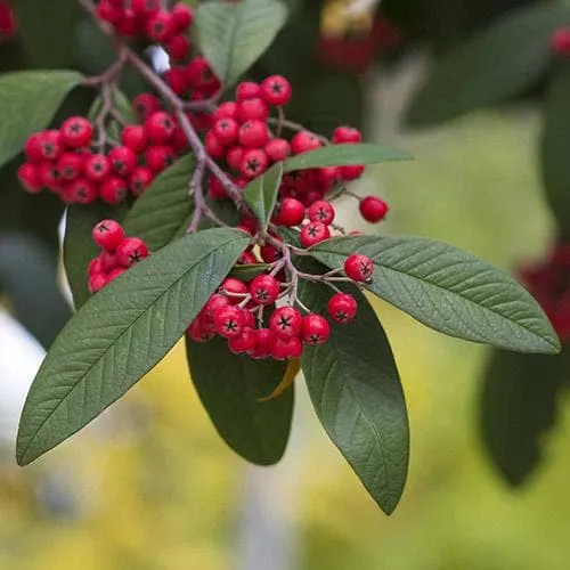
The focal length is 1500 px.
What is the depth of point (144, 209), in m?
0.405
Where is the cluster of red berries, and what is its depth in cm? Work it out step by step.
Pixel: (282, 320)
Edges: (188, 332), (371, 277)
Span in pixels = √((371 - 188)² + (332 - 277)²) = 191 px
Actual span ≈ 4.6 cm
Distance = focal length × actual span / span in pixels = 1500 × 4.6 / 191 = 36.1 cm
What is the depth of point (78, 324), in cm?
36.3
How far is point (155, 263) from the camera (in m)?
0.366
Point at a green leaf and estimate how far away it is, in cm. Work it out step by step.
Pixel: (448, 291)
Edges: (323, 243), (558, 339)
Span in pixels = √((558 - 323)² + (339 - 243)²) = 254 px
Actual span ≈ 6.2 cm
Distance = focal length × actual span / span in pixels = 1500 × 6.2 / 254 = 36.6 cm
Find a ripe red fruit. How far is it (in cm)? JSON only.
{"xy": [286, 323], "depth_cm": 35.5}
